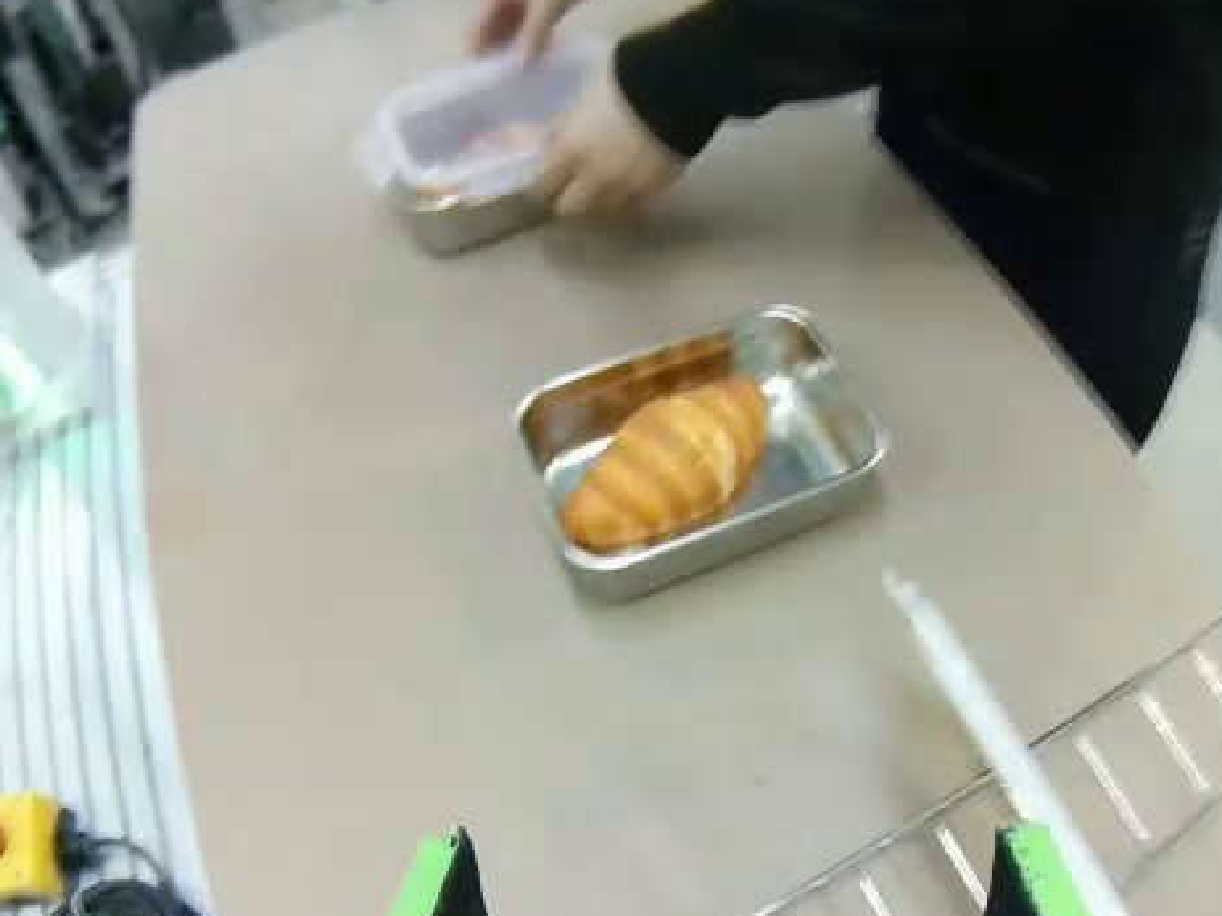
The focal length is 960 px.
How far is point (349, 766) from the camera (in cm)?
48.3
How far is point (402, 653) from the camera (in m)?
0.514
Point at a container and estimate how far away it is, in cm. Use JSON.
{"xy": [819, 421], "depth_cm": 57.4}
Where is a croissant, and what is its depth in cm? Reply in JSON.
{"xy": [679, 460], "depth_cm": 51.8}
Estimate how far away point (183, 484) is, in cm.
57.9
